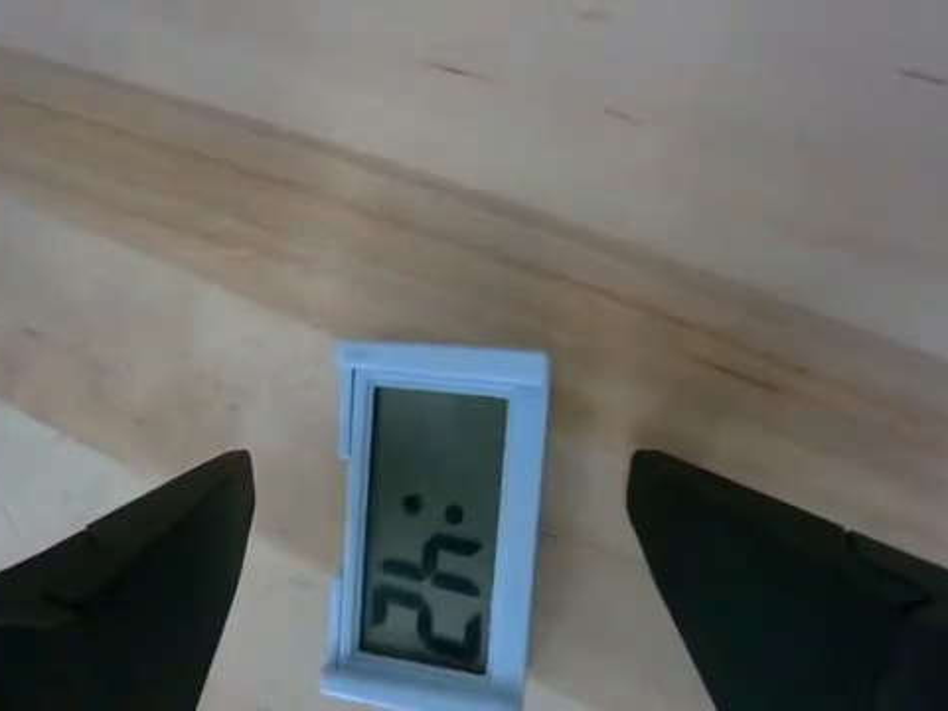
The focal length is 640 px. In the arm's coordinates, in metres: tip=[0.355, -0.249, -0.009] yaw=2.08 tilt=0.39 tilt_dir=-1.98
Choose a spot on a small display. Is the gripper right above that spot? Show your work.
Small display: pixel (437, 441)
Spot straight below the gripper: (448, 473)
Gap right in the picture ≈ 0.000 m
Gap up in the picture ≈ 0.007 m
Picture right, in the arm's axes = (cos(yaw), sin(yaw)) = (cos(2.08), sin(2.08)) = (-0.487, 0.873)
Picture up, in the arm's axes = (-sin(yaw), cos(yaw)) = (-0.873, -0.487)
Move = gap right * picture right + gap up * picture up = 0.000 * (-0.487, 0.873) + 0.007 * (-0.873, -0.487) = (-0.006, -0.003) m
New position = tip + move = (0.355, -0.249) + (-0.006, -0.003) = (0.349, -0.252) m
Distance to move = sqrt((-0.006)^2 + (-0.003)^2) = 0.007 m
Lined up (within 0.02 m)? 0.007 < 0.02, so yes
